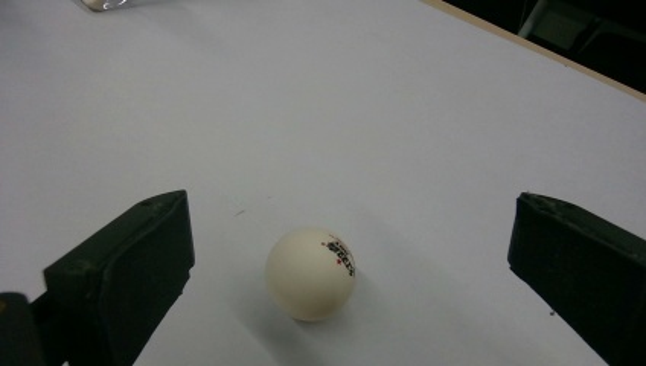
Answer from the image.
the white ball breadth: 0.037 metres.
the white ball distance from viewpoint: 0.131 metres.
